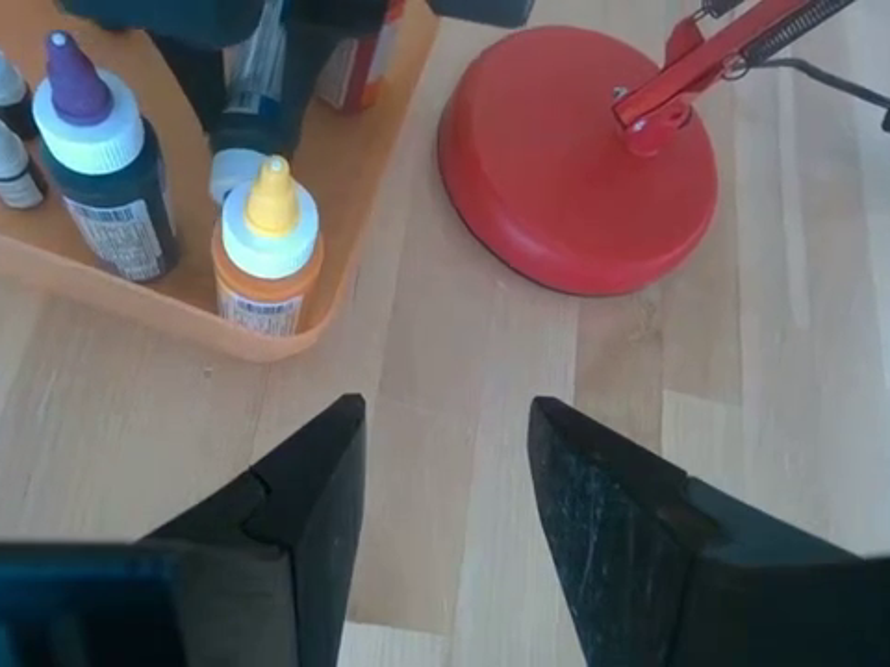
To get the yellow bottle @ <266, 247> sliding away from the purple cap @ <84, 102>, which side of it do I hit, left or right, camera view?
left
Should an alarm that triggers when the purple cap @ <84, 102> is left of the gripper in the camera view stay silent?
no
